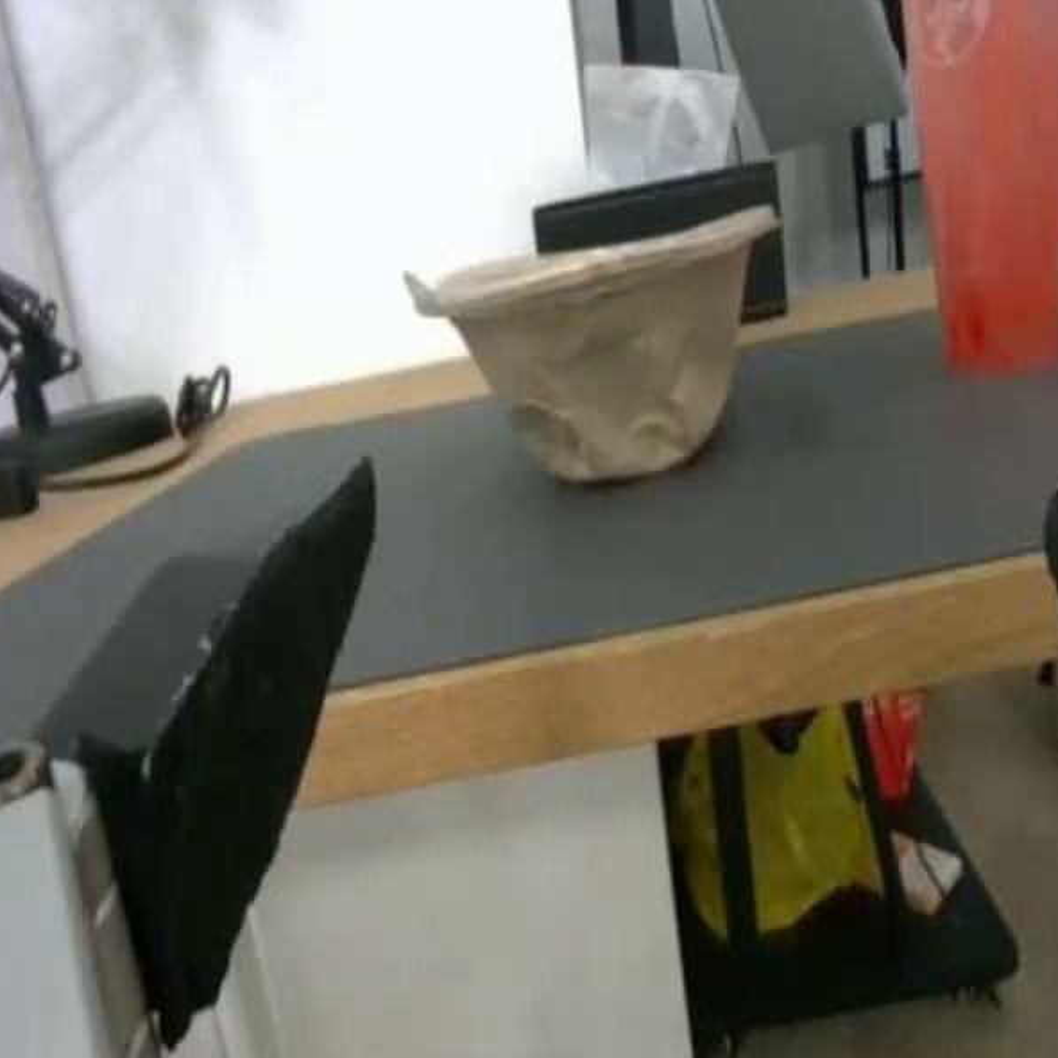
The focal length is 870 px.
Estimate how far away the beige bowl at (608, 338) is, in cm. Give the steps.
Physical size ≈ 8.4 cm
Edges: (590, 248), (636, 476)
Size in the image = sqrt((636 - 590)^2 + (476 - 248)^2) = 233 px
Distance from the camera = focal length * physical size / size in the image = 870 * 8.4 / 233 = 31.4 cm
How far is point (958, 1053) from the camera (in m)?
1.117
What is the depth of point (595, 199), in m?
0.704
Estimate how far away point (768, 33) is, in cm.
193.1
